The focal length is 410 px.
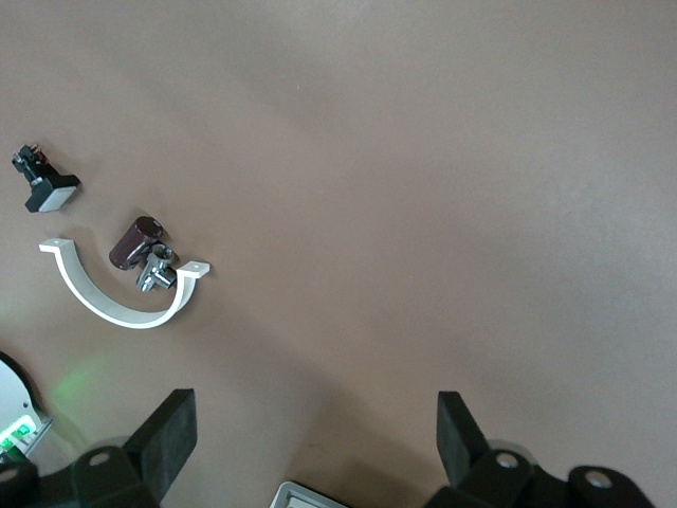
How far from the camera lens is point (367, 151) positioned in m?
0.36

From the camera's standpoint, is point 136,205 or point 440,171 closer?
point 440,171

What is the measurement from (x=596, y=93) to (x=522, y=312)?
7.86 inches

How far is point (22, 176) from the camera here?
44.8cm

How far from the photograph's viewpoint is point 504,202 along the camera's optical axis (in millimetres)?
359

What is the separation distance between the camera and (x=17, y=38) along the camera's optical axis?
0.39 metres

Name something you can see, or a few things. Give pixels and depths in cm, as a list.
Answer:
- white C-shaped clip (120, 302): 49.5 cm
- metal fitting (160, 271): 44.5 cm
- maroon cylinder (133, 241): 42.5 cm

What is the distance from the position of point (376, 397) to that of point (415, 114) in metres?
0.31

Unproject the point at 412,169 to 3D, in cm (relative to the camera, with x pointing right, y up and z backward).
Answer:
(6.2, 7.9, -36.3)

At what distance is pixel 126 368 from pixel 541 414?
0.51 metres

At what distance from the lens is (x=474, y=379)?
43.9 cm

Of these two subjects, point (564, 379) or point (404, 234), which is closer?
point (404, 234)

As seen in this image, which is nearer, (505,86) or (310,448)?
(505,86)

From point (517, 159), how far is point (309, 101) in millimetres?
185

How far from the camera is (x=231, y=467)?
57.8 cm

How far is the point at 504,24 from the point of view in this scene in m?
0.31

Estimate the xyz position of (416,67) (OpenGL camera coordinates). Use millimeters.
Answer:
(60, 155, -330)

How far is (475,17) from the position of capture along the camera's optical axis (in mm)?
309
